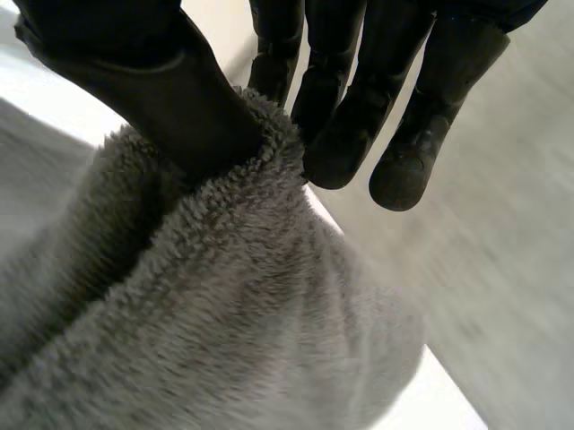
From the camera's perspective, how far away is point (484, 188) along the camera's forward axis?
557 mm

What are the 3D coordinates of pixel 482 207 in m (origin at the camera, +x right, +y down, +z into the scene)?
(0.314, -0.007, 0.557)

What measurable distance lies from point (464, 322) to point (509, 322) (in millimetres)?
63

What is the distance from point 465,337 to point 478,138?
319 millimetres

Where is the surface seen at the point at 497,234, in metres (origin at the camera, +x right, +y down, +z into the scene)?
(0.330, 0.034, 0.542)

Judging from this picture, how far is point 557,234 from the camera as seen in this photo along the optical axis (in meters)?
0.502

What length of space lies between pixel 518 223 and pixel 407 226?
164 millimetres

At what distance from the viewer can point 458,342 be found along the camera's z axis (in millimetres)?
557

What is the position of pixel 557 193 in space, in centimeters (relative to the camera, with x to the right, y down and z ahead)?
(39.6, -2.6, 50.6)

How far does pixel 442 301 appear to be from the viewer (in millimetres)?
575

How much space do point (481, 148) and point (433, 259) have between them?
195 mm

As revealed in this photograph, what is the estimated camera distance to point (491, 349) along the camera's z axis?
53.2cm

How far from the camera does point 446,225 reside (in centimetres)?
58.3

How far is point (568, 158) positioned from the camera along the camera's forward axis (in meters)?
0.504

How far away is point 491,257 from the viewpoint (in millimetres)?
544

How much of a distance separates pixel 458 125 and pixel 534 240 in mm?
214

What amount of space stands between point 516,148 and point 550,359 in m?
0.311

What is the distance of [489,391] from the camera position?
1.735 ft
